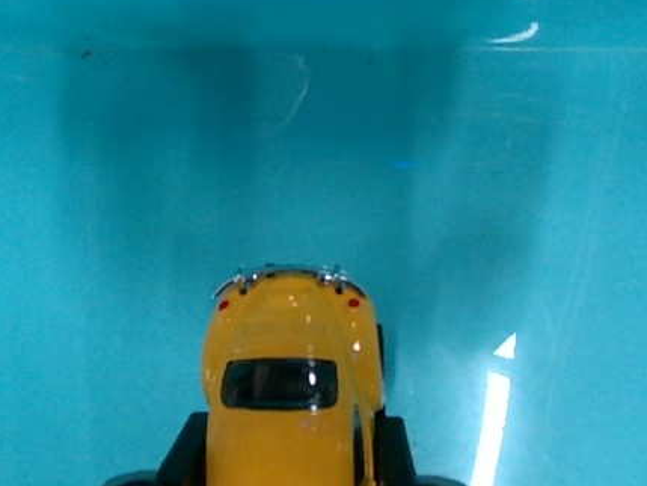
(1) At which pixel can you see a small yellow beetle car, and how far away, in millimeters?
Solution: (291, 452), 129 mm
